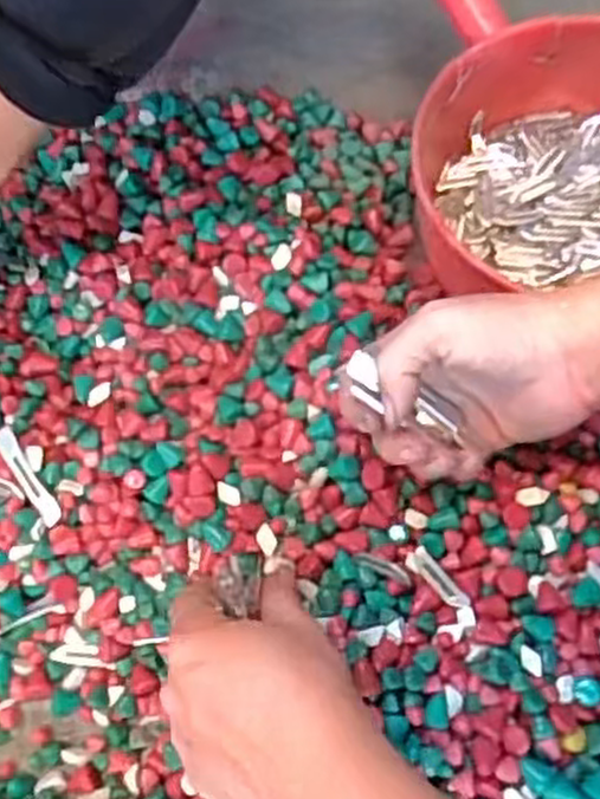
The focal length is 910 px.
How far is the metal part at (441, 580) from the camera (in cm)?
45.1
